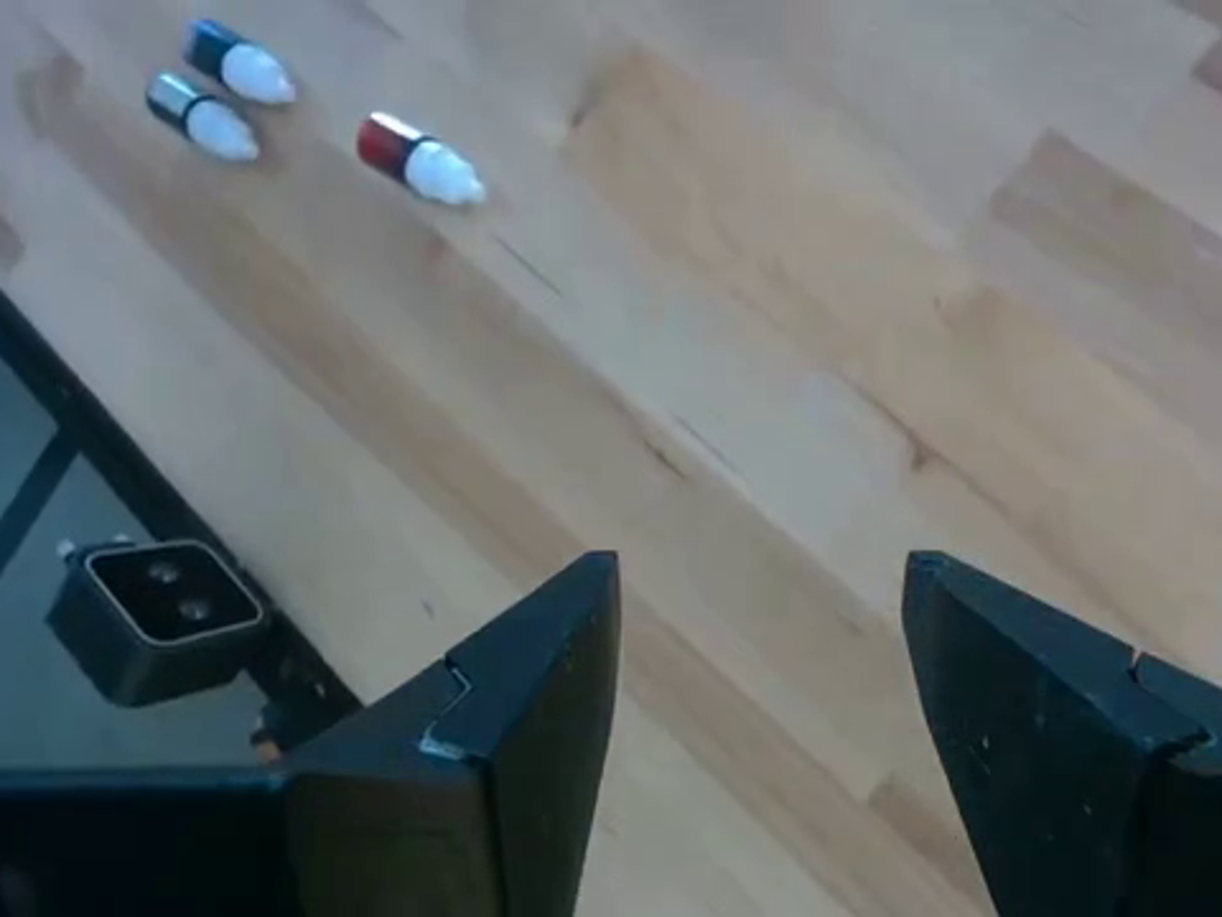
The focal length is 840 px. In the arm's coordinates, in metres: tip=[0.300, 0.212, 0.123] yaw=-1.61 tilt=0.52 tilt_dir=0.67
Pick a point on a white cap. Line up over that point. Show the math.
White cap: pixel (441, 177)
Going straight down, the gripper lands at: (906, 536)
Error right in the image ≈ -0.143 m
Error up in the image ≈ 0.113 m
Image right, in the arm's axes = (cos(yaw), sin(yaw)) = (cos(-1.61), sin(-1.61)) = (-0.039, -0.999)
Image up, in the arm's axes = (-sin(yaw), cos(yaw)) = (0.999, -0.039)
Move = error right × image right + error up × image up = -0.143 × (-0.039, -0.999) + 0.113 × (0.999, -0.039) = (0.118, 0.138) m
Goal = tip + move = (0.300, 0.212) + (0.118, 0.138) = (0.418, 0.350) m
Distance to move = √(0.118² + 0.138²) = 0.182 m
Lined up already (within 0.02 m)? 0.182 ≥ 0.02, so no
